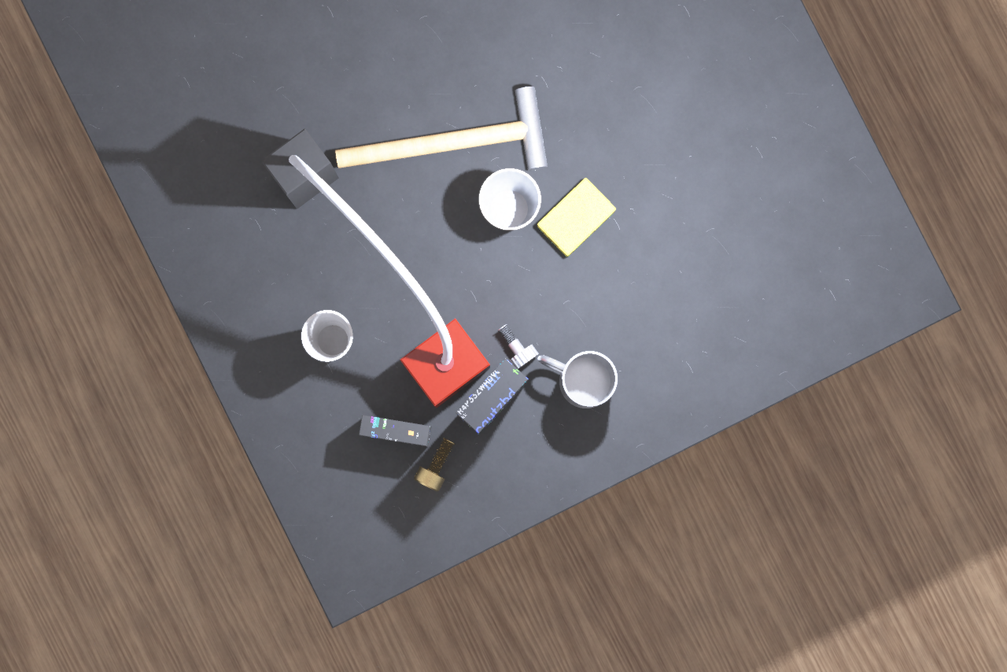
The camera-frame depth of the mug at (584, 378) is 2.8 metres.
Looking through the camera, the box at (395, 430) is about 2.8 metres away.
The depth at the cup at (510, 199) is 2.8 metres.
